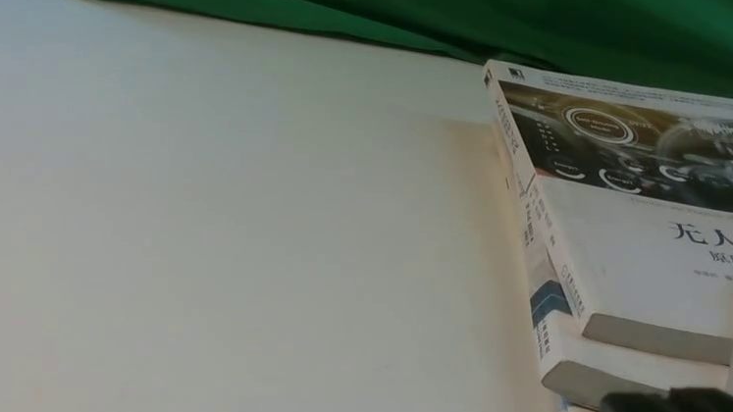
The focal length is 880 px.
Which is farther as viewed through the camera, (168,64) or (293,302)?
(168,64)

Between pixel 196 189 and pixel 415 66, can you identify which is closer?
pixel 196 189

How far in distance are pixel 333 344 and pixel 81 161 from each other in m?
0.164

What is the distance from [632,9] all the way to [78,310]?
0.430m

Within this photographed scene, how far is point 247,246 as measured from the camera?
384 mm

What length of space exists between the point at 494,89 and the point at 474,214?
78 millimetres

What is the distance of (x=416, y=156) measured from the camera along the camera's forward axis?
19.41 inches

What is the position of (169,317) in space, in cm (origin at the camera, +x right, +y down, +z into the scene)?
(-7.5, 4.2, 33.3)

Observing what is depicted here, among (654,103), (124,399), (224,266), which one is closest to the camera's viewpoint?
(124,399)

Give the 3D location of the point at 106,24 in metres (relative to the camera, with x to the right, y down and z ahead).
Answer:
(-0.166, -0.116, 0.563)

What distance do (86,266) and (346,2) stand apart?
32.9 centimetres

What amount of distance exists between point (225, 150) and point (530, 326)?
0.594ft

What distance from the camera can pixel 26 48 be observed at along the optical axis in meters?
0.510

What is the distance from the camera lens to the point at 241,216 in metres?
0.404

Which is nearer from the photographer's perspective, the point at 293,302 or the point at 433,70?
the point at 293,302

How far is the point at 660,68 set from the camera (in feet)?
2.074

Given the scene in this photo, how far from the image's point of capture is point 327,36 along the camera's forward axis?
619 mm

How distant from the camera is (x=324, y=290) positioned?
1.206 ft

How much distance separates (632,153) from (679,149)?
0.033 meters

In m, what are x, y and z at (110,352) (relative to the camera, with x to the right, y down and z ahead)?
(-0.091, 0.052, 0.311)

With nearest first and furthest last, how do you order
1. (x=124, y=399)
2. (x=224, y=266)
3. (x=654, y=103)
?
1. (x=124, y=399)
2. (x=224, y=266)
3. (x=654, y=103)

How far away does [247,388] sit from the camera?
1.012ft

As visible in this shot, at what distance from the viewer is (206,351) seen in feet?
1.053
